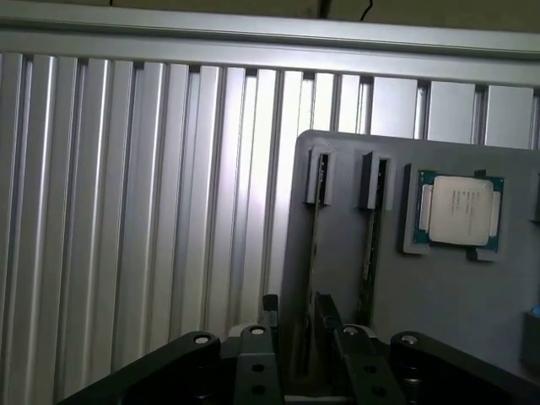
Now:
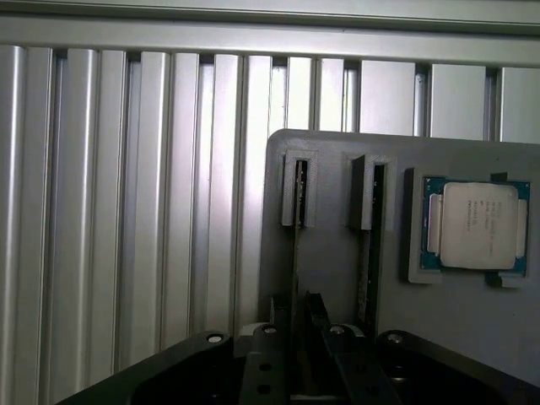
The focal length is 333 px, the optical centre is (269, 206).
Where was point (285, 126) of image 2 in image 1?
[311, 127]
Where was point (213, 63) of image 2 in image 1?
[255, 76]
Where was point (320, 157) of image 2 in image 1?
[338, 152]
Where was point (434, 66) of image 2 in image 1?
[433, 82]
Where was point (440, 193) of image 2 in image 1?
[431, 184]
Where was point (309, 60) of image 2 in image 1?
[332, 75]
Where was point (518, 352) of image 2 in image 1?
[490, 313]
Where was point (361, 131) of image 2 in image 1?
[371, 133]
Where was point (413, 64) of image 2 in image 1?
[416, 81]
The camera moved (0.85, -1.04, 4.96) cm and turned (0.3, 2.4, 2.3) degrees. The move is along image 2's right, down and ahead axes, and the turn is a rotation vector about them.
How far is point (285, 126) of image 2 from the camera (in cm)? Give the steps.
Same point in image 1: (311, 127)
Lens distortion: small
With the camera's turn undone = (311, 127) rotated by (-0.3, -2.4, -2.3) degrees = (294, 128)
Disparity in x = 294 − 285 = 9 px, too small to triangulate
Estimated depth ≈ 18.4 cm
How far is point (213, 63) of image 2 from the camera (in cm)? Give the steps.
Same point in image 1: (255, 76)
Lens distortion: small
With the camera's turn undone = (255, 76) rotated by (-0.3, -2.4, -2.3) degrees = (236, 79)
Disparity in x = 236 − 213 = 23 px
Pixels from centre = 236 − 269 = -33 px
Depth = (focal length × move right − pixels from centre × move ahead) / disparity = (333 × 0.85 − (-33) × 4.96) / 23 = (283.05 − (-163.68)) / 23 = 446.73 / 23 = 19.4 cm
